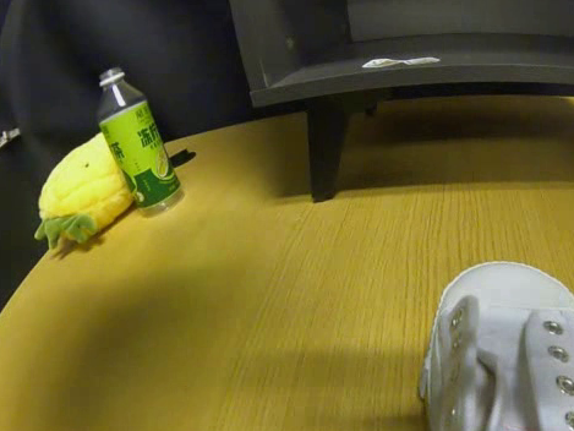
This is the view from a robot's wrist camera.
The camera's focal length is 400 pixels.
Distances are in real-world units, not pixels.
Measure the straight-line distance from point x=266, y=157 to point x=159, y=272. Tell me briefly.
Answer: Estimated: 204 mm.
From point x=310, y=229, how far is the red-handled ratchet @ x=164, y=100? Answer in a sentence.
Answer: I can't answer that: there isn't a red-handled ratchet in the photo.
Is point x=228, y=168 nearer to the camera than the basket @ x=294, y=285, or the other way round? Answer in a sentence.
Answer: I can't spot any basket.
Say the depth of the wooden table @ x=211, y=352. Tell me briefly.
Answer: Estimated at 236 mm.
